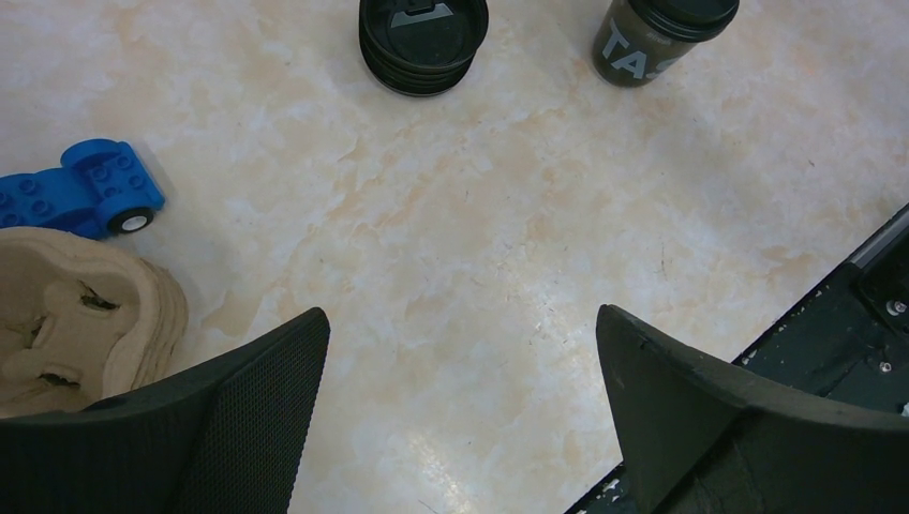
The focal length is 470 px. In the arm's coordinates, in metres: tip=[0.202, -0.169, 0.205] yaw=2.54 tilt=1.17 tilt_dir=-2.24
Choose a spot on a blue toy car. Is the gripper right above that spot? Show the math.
Blue toy car: at (95, 198)
Spot straight below the gripper: (421, 361)
Error right in the image ≈ -0.216 m
Error up in the image ≈ 0.097 m
Image right, in the arm's axes = (cos(yaw), sin(yaw)) = (cos(2.54), sin(2.54)) = (-0.824, 0.566)
Image up, in the arm's axes = (-sin(yaw), cos(yaw)) = (-0.566, -0.824)
Move = error right × image right + error up × image up = -0.216 × (-0.824, 0.566) + 0.097 × (-0.566, -0.824) = (0.123, -0.202) m
Target = tip + move = (0.202, -0.169) + (0.123, -0.202) = (0.325, -0.371) m
Length of the move = √(0.123² + (-0.202)²) = 0.237 m
Lined up (within 0.02 m)? 0.237 ≥ 0.02, so no
